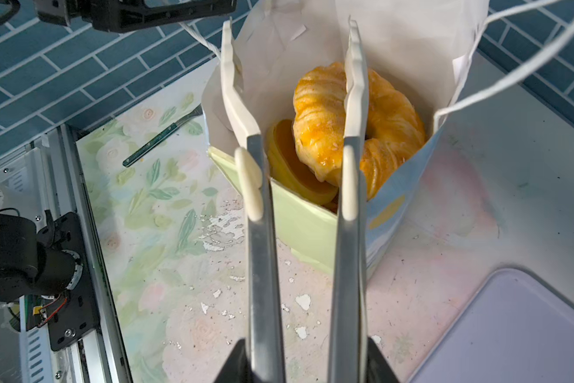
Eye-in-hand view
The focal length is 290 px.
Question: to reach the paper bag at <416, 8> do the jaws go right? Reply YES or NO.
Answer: YES

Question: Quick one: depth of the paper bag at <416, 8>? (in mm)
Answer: approximately 225 millimeters

